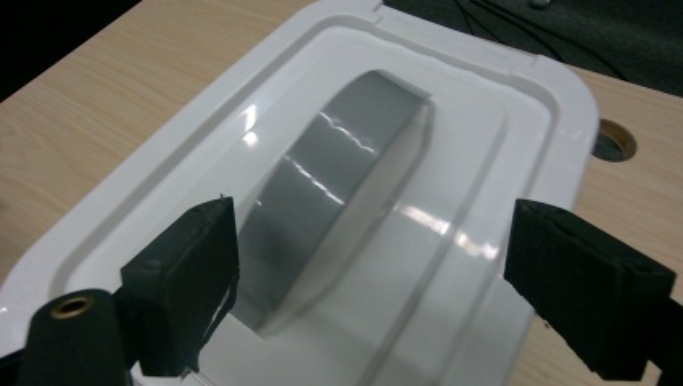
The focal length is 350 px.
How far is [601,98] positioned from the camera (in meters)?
0.336

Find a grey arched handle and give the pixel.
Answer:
(339,200)

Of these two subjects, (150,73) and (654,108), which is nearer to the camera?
(654,108)

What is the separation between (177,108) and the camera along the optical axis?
0.353 metres

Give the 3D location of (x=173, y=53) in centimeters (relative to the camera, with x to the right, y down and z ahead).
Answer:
(-19.0, -15.8, 39.5)

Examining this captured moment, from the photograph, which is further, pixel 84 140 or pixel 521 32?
pixel 521 32

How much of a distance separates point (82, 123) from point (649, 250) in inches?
20.17

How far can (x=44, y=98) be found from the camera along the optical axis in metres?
0.370

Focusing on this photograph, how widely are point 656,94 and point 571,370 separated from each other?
0.285 metres

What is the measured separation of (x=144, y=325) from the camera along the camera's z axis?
6.0cm

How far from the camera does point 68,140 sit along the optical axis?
0.340m

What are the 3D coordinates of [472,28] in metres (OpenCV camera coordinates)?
(0.498, -0.622, 1.314)

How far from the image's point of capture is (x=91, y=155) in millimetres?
329

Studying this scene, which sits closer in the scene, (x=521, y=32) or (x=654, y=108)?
(x=654, y=108)

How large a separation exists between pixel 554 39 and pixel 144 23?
4.474 ft

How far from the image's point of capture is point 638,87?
0.340m

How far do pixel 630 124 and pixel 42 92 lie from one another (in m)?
0.592

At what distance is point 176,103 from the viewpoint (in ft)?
1.169
